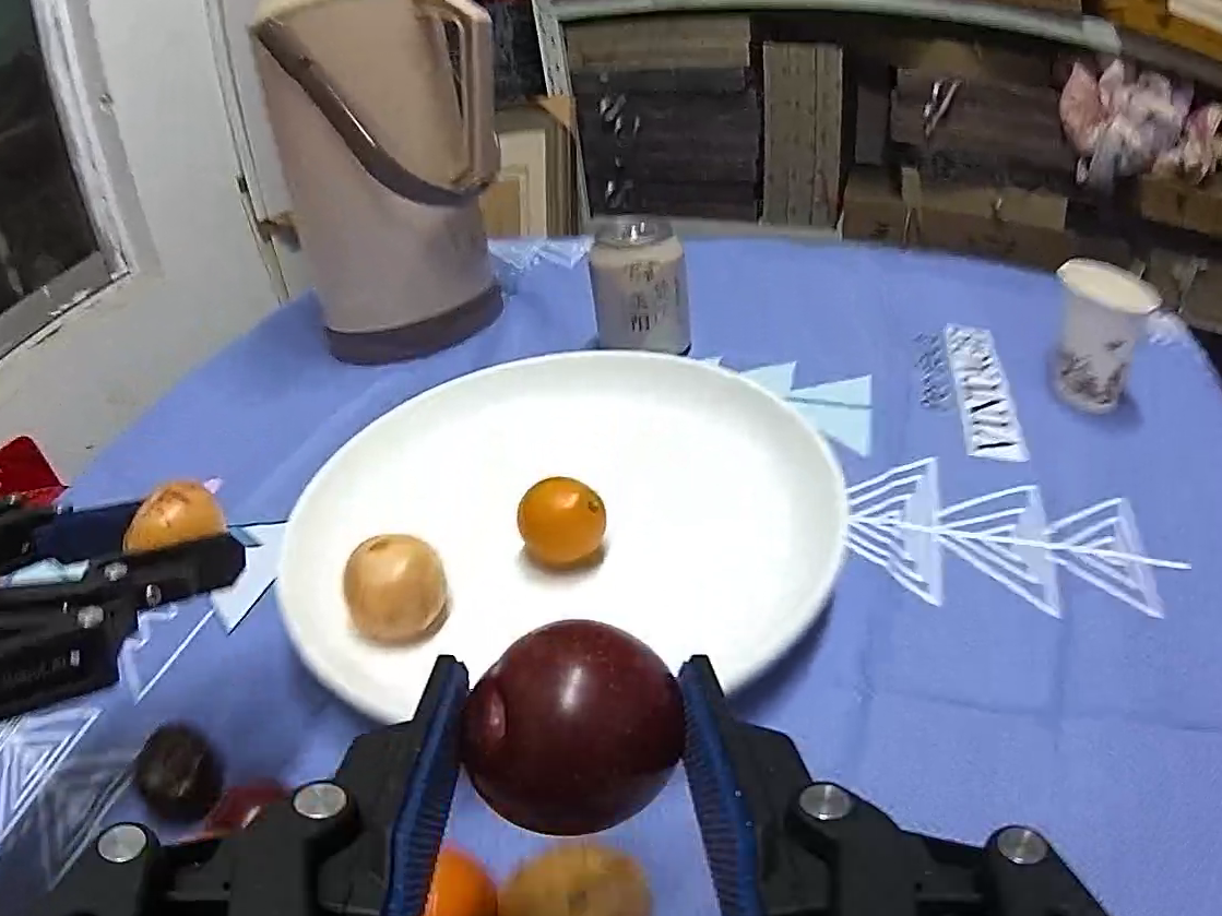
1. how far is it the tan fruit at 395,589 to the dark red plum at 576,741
170 mm.
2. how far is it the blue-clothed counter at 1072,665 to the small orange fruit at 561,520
230 mm.
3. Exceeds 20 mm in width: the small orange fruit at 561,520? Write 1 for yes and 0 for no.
1
